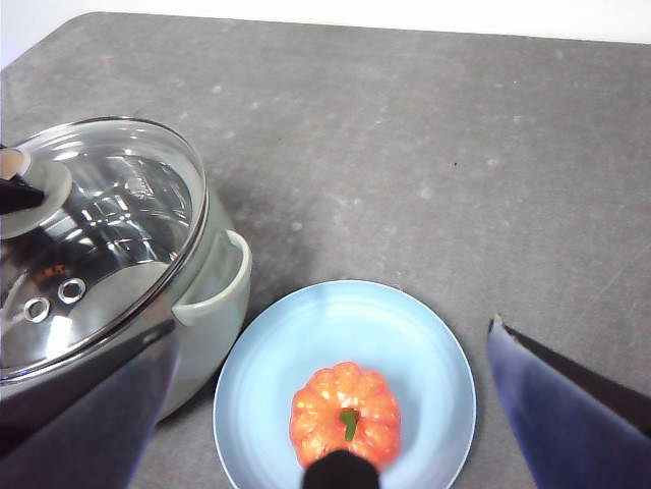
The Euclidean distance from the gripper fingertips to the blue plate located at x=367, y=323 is 277 millimeters.
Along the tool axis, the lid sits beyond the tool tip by 282 millimeters.
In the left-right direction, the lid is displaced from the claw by 228 millimeters to the left.
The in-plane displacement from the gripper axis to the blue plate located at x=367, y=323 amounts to 31 millimeters to the right and 140 millimeters down.
